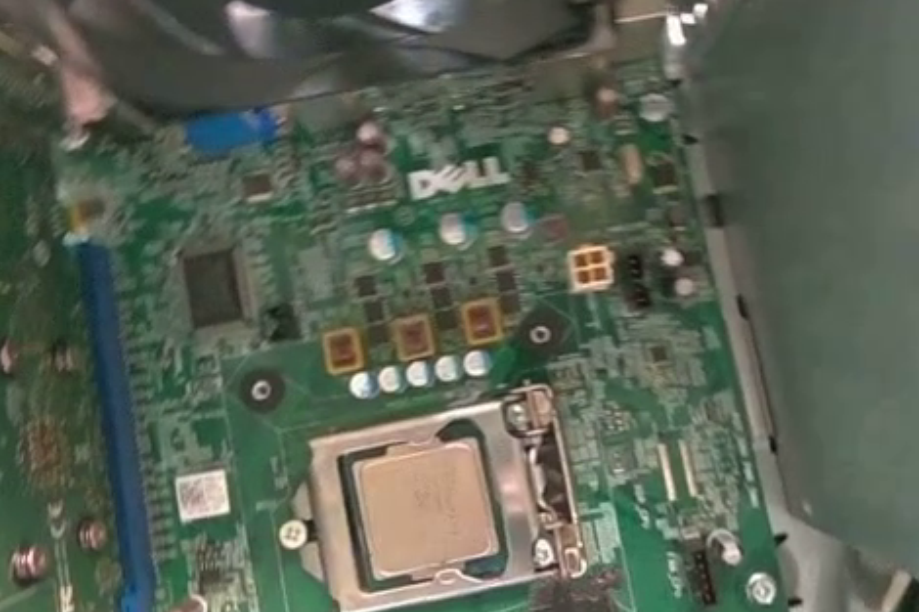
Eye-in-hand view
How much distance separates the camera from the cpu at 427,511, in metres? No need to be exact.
0.19 m

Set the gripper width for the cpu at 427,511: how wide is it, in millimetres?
33 mm

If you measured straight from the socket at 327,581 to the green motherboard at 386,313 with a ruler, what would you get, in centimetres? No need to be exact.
7 cm

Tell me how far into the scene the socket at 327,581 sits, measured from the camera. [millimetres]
197 mm

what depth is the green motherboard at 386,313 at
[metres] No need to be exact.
0.21 m

